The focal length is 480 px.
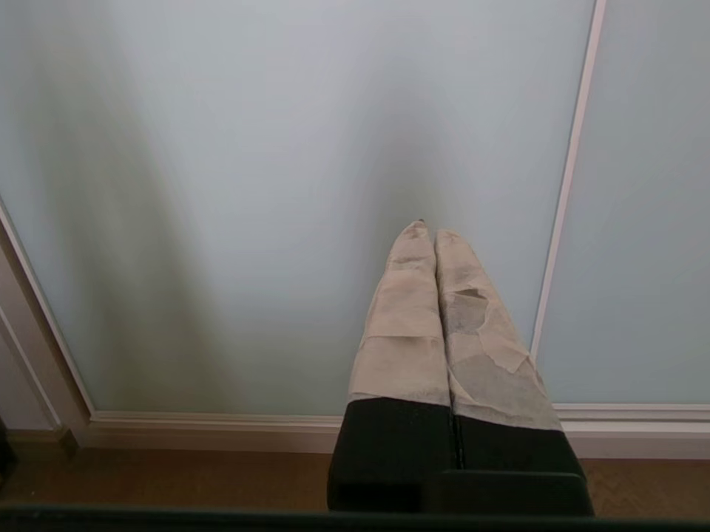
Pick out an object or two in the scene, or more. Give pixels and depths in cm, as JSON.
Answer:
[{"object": "pale baseboard", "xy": [220, 431], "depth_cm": 91.5}, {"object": "wood floor", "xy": [170, 476], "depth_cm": 90.4}]

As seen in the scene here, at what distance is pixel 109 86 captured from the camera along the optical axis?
23.70 inches

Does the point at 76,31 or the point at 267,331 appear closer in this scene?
the point at 76,31

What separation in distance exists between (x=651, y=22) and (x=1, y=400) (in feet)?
3.631

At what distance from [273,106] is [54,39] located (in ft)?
0.857

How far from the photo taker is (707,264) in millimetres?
695

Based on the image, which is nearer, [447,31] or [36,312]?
[447,31]

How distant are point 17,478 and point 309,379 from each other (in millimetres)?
598

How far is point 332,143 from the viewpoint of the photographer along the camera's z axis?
0.627 m

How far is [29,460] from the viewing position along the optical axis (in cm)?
95.7

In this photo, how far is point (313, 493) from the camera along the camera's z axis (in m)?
0.872

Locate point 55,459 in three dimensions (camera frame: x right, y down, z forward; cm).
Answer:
(-58.1, 37.7, 94.7)

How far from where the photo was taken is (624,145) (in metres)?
0.611

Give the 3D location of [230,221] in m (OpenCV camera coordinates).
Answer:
(-0.177, -0.063, 0.690)

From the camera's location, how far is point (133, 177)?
26.02 inches

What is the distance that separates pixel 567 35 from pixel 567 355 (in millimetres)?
508

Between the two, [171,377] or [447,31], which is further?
[171,377]

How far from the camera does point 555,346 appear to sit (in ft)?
2.577
